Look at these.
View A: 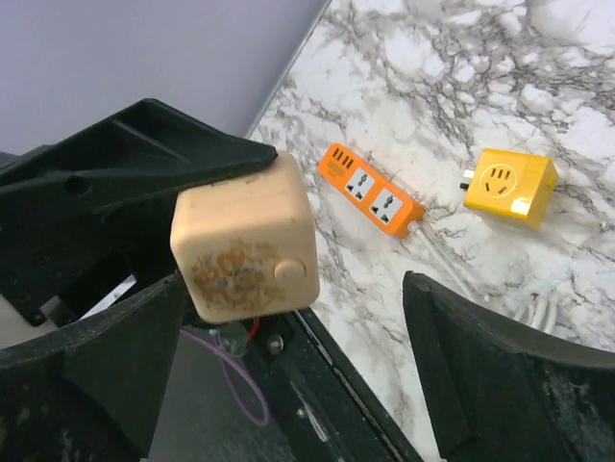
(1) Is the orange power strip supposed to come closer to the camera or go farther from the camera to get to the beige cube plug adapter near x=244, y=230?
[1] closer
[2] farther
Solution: [1] closer
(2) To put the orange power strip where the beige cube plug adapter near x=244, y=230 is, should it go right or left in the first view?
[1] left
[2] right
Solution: [1] left
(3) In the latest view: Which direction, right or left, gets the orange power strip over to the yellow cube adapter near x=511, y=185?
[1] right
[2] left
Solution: [1] right
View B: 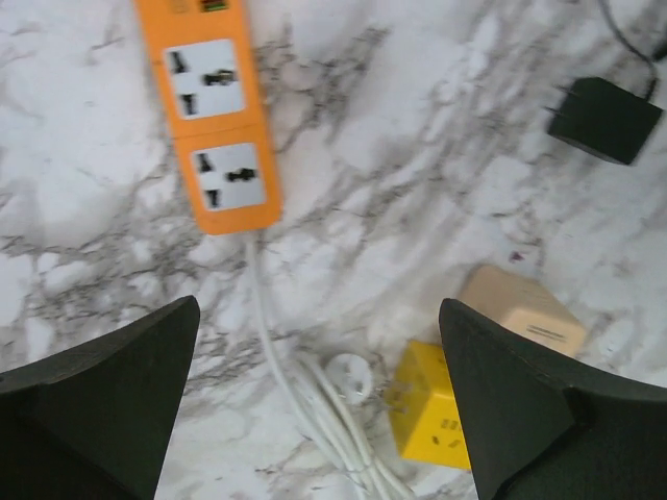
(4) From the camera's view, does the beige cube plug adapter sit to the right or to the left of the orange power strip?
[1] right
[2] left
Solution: [1] right
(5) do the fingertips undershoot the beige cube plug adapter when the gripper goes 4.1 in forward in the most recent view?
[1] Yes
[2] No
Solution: [2] No
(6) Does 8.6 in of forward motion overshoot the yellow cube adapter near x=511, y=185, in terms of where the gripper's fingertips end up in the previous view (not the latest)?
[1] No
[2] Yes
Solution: [2] Yes
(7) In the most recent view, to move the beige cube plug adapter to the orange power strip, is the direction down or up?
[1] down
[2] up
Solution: [2] up
